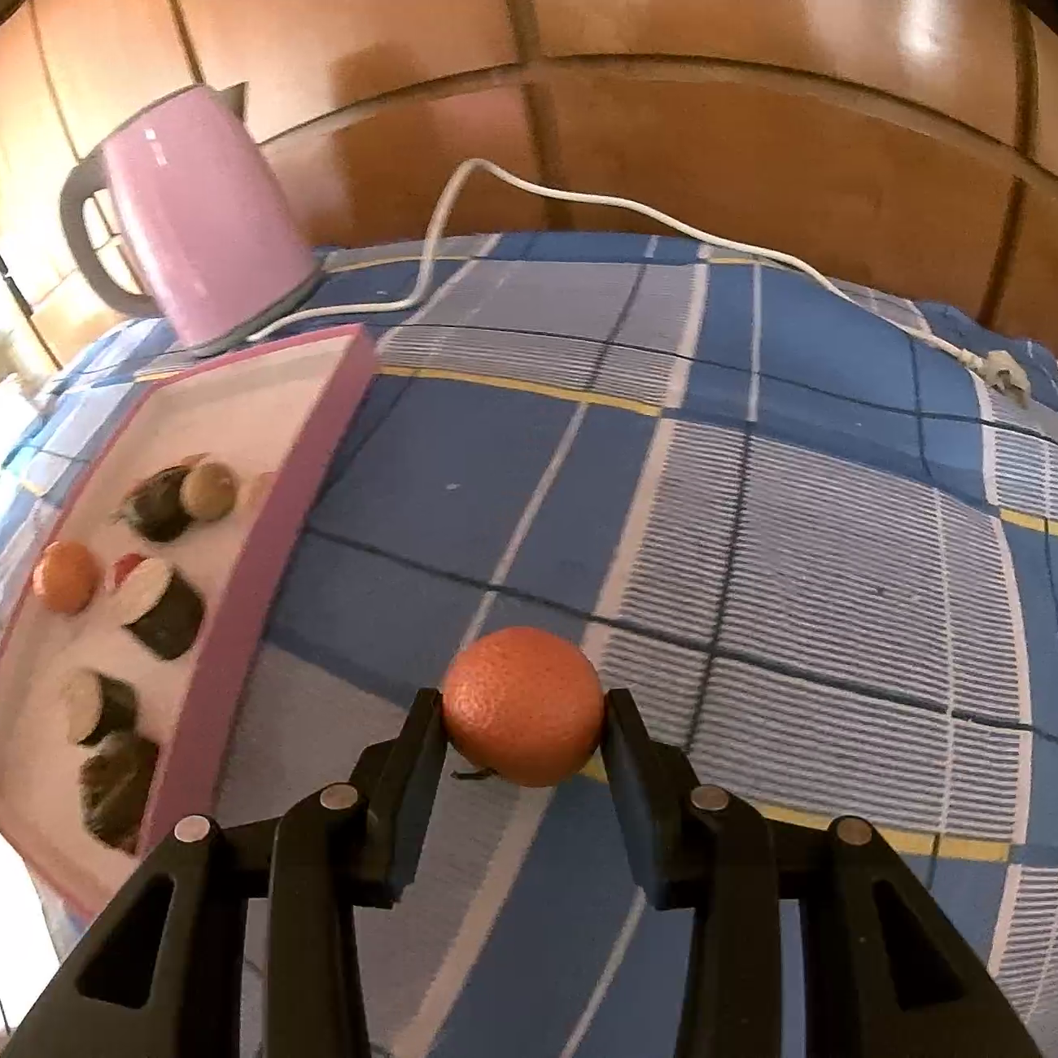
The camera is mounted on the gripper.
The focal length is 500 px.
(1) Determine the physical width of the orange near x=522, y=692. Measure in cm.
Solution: It measures about 3.5 cm.
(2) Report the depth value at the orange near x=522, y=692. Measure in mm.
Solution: It's 97 mm away.
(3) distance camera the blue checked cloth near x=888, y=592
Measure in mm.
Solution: Roughly 144 mm.
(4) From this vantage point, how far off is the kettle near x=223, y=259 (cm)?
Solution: I'd say 27.5 cm.
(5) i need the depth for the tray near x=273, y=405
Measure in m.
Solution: Depth: 0.248 m.
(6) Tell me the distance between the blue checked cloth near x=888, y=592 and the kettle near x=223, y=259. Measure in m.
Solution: Looks like 0.449 m.
